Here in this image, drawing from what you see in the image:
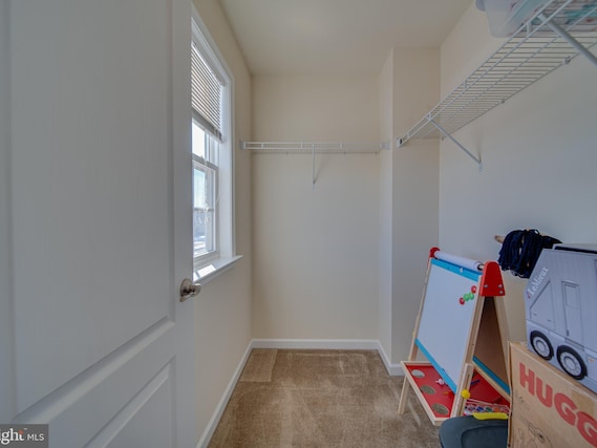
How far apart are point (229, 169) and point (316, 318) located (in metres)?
1.58

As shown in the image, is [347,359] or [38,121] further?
[347,359]

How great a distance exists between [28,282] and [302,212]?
76.7 inches

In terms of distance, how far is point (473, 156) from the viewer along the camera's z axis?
1373 millimetres

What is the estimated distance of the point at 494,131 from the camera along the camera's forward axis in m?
1.25

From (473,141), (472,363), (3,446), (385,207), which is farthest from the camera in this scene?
(385,207)

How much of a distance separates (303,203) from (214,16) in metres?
1.46

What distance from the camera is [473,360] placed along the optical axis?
1153mm

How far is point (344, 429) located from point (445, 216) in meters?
1.61

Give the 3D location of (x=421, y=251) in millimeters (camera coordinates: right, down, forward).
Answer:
(1014, 223, 1865)

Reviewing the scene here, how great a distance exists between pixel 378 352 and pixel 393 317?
53 cm

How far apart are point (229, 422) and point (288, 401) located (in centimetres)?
39

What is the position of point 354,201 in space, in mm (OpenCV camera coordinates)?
(550, -213, 2244)

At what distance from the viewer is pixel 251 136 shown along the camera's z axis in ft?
7.48

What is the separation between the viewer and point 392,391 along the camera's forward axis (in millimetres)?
1694

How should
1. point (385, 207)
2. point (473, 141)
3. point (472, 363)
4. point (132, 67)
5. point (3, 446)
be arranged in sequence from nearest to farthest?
point (3, 446) < point (132, 67) < point (472, 363) < point (473, 141) < point (385, 207)

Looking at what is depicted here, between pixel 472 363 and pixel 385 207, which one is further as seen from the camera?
pixel 385 207

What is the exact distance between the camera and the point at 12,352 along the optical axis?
0.38 m

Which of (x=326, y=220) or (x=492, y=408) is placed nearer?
(x=492, y=408)

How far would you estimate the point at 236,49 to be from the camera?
190 cm

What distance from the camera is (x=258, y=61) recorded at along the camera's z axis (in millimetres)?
2097

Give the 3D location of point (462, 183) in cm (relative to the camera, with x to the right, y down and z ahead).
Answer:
(114, -28, 155)

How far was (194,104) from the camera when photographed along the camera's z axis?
137cm
